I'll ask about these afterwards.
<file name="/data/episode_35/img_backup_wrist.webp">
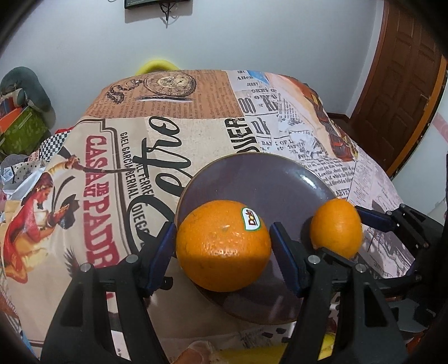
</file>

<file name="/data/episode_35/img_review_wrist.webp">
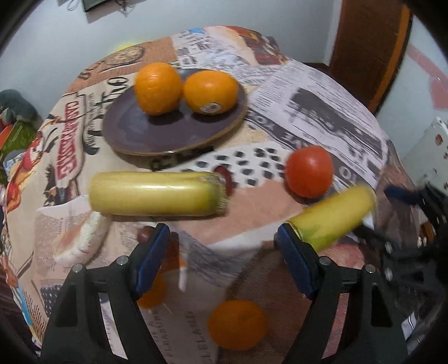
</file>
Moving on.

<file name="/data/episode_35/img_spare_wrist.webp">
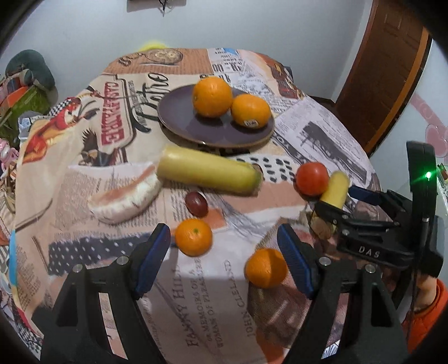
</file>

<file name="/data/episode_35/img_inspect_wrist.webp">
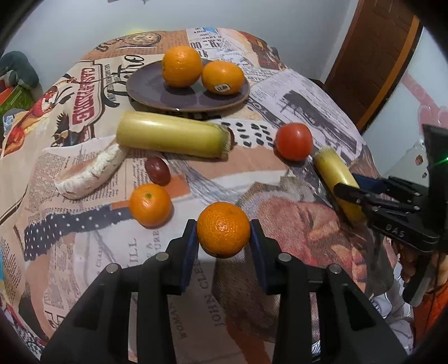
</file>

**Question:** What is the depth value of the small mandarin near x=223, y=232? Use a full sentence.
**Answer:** The camera sees the small mandarin near x=223, y=232 at a depth of 3.8 inches.

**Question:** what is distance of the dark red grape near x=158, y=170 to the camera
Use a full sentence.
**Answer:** Measured from the camera, the dark red grape near x=158, y=170 is 5.7 inches away.

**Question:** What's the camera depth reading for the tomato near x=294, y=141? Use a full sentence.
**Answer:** The image puts the tomato near x=294, y=141 at a depth of 6.9 inches.

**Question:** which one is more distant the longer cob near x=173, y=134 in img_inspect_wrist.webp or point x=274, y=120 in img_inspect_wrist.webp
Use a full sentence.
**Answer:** Comparing the longer cob near x=173, y=134 in img_inspect_wrist.webp with point x=274, y=120 in img_inspect_wrist.webp, the object at greater depth is point x=274, y=120 in img_inspect_wrist.webp.

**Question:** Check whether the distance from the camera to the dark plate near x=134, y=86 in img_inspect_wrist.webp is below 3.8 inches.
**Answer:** no

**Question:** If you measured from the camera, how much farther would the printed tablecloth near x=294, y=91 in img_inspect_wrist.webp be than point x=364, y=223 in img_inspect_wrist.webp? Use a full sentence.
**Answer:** The extra depth of the printed tablecloth near x=294, y=91 in img_inspect_wrist.webp over point x=364, y=223 in img_inspect_wrist.webp is 5.2 inches.

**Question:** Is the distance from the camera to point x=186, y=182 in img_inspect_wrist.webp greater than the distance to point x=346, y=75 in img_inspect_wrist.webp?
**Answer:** no

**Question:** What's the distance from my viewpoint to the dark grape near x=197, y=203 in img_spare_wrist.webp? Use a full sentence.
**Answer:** From the lens, the dark grape near x=197, y=203 in img_spare_wrist.webp is about 6.5 inches away.

